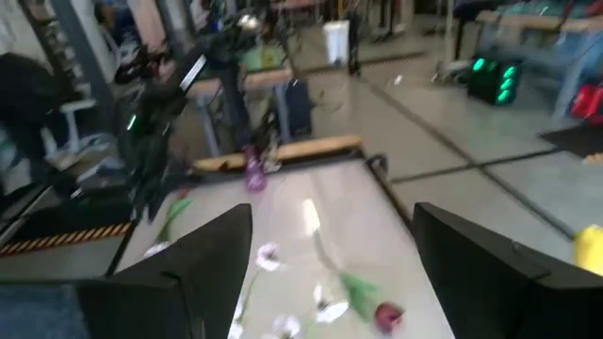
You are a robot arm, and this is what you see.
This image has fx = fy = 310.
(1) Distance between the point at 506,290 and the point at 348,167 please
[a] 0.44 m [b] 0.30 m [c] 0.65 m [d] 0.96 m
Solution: [d] 0.96 m
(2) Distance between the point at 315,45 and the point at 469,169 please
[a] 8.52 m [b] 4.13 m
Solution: [b] 4.13 m
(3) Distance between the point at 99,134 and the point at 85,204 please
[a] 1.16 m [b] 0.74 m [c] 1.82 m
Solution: [c] 1.82 m
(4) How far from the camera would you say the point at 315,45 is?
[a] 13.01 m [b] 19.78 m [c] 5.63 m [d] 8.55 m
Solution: [c] 5.63 m
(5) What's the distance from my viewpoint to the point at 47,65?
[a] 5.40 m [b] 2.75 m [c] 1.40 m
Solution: [b] 2.75 m
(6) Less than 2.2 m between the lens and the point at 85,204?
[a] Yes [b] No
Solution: [a] Yes
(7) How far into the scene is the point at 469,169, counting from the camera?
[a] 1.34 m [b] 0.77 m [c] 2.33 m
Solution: [c] 2.33 m
